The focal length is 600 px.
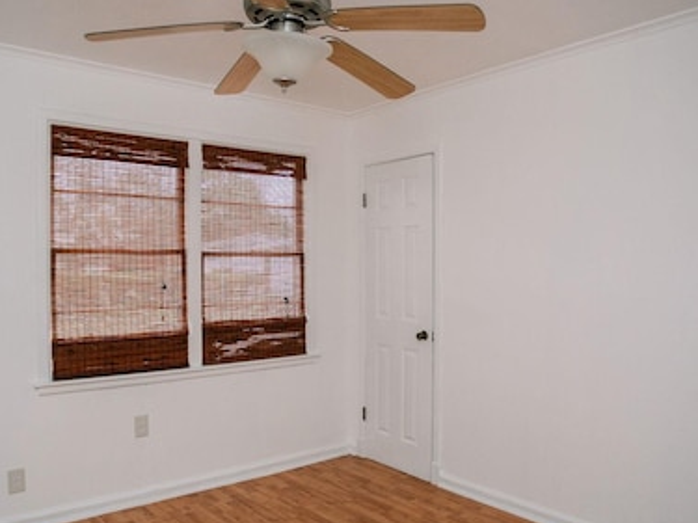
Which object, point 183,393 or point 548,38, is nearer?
point 548,38

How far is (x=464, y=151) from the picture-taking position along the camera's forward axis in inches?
151

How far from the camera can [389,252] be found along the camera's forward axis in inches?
170

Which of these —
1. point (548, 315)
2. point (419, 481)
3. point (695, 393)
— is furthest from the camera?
point (419, 481)

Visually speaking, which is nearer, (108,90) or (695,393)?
(695,393)

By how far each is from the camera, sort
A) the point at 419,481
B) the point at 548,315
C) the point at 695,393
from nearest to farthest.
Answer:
the point at 695,393 → the point at 548,315 → the point at 419,481

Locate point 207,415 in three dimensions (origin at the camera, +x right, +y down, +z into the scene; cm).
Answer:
(-93, 101, 382)

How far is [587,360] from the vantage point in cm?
323

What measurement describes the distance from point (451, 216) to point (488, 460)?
5.02 ft

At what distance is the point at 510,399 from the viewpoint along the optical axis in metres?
3.56

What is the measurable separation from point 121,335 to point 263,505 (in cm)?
133

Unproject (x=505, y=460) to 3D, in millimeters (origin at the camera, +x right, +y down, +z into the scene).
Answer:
(919, 1183, 3571)

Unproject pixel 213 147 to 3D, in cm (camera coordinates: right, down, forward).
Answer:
(-90, -74, 389)

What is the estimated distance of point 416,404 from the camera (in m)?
4.11

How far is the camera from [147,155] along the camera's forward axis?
3.58m

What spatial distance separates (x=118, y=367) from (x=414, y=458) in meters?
2.06

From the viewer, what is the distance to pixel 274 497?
366 centimetres

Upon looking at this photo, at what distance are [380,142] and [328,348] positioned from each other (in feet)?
5.18

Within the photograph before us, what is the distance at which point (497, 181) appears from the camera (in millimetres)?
3663

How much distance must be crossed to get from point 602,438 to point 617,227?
109 cm

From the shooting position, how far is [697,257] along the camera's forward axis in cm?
285

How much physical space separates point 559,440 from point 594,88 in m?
1.89
